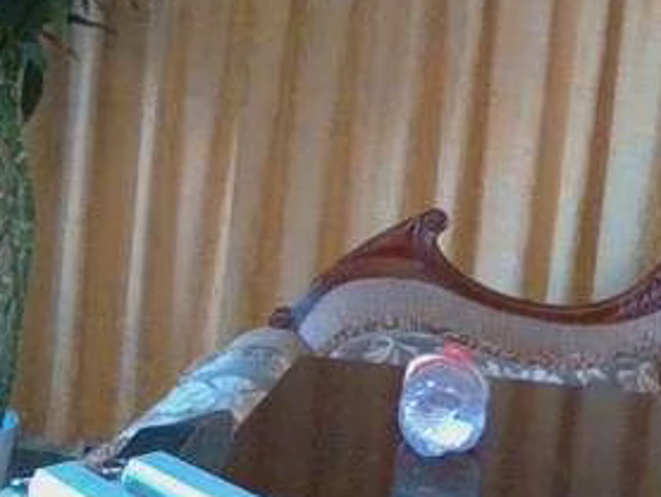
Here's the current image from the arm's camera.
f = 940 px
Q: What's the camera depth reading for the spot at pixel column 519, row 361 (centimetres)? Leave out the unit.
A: 190
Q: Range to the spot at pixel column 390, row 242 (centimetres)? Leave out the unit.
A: 212
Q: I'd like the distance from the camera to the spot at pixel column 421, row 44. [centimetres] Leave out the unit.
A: 261
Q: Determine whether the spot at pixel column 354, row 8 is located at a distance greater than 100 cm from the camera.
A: yes
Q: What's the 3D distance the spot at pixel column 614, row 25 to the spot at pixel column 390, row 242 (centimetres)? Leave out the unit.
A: 98
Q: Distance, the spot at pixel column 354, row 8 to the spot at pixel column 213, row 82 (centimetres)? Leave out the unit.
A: 45
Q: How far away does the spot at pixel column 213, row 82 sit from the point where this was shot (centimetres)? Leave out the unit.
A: 271
